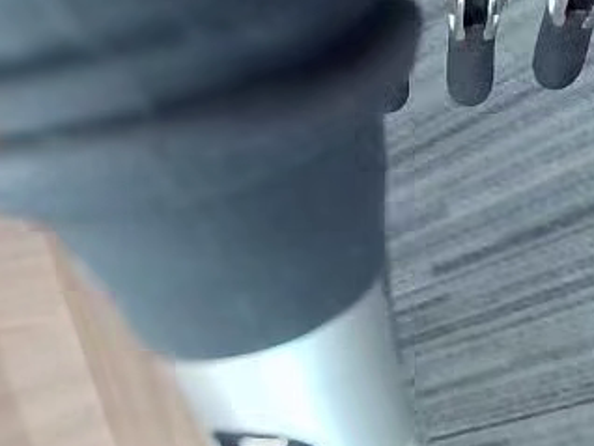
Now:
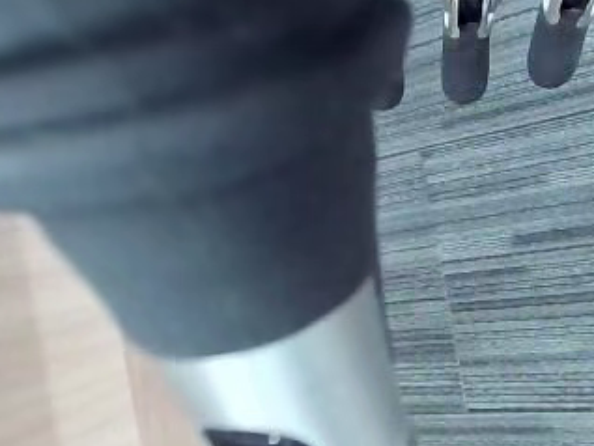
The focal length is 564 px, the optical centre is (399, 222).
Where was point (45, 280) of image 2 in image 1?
[30, 393]
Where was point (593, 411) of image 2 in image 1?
[536, 416]
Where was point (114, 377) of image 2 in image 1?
out of view
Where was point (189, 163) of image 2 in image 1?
on the gripper
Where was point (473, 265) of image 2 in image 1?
[406, 302]
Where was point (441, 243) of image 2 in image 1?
hidden
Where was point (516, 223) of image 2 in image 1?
[433, 256]
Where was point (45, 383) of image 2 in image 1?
out of view
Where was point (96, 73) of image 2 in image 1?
on the gripper
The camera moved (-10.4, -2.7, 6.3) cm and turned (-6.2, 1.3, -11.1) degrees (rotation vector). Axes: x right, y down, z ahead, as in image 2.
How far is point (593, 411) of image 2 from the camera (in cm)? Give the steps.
Same point in image 1: (536, 416)
Lens distortion: small
Corrected for the turn = (536, 416) rotated by (6.2, -1.3, 11.1) degrees = (486, 370)
Disparity in x = 486 - 593 = -107 px
Pixels from centre = 486 - 399 = 87 px
Depth = (focal length · move right - pixels from centre · move ahead) / disparity = (564 · (-10.4) - 87 · 6.3) / (-107) = (-5865.6 - 548.1) / (-107) = -6413.7 / (-107) = 59.9 cm
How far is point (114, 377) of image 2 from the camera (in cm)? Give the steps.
Same point in image 1: out of view, so can't triangulate
Depth ≈ 76.8 cm
